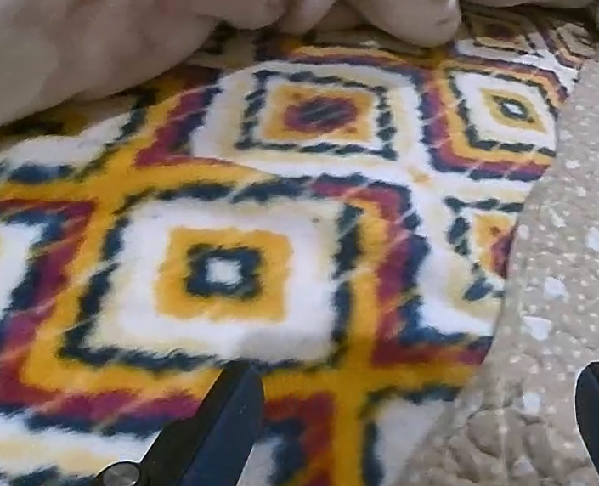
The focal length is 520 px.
Q1. For this image, determine the depth of the bright diamond-patterned blanket @ (172, 257). Tell me briefly.
A1. The depth is 19.4 centimeters.

Q2. How far does the camera sit from the point at (285, 159)? Tell me briefly.
A2. 23.7 centimeters from the camera.

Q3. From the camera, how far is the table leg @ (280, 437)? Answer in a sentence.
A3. This image doesn't seem to have a table leg in it.

Q4. If I drew a straight line from the point at (23, 97) to the point at (96, 432), how long would it be? Tell me briefly.
A4. Roughly 13.5 centimeters in a straight line.

